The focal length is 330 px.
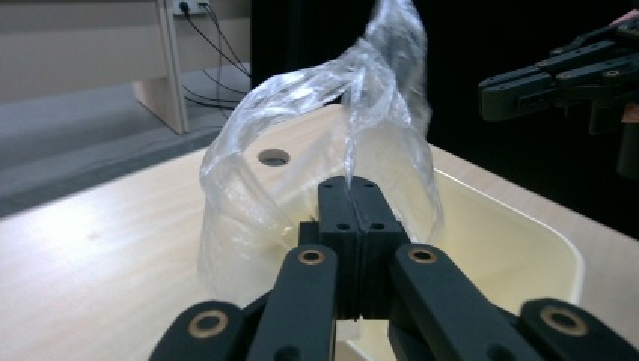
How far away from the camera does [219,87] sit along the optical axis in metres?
2.124

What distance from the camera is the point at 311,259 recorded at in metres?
0.072

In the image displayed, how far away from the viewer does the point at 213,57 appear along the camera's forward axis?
1.674m

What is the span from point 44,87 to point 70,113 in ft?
2.097

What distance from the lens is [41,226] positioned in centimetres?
35.0

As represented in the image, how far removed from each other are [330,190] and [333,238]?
0.028 m

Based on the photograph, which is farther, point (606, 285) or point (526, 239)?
point (606, 285)

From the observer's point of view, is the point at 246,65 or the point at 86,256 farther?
the point at 246,65

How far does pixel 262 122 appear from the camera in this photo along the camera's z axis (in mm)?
140

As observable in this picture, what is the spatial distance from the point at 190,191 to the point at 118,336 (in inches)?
7.57

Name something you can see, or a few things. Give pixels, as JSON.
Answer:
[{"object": "clear plastic bag", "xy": [332, 143]}]

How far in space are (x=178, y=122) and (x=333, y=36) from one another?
92.8 cm

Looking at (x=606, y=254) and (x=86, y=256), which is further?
(x=606, y=254)

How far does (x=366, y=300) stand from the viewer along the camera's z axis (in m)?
0.082

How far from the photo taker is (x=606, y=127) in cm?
23.4

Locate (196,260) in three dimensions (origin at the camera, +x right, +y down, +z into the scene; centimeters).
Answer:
(-12.6, 8.3, 33.6)

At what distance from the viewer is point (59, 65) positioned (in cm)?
126.4

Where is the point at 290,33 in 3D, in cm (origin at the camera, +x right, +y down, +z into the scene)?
(-12.8, -64.1, 142.0)
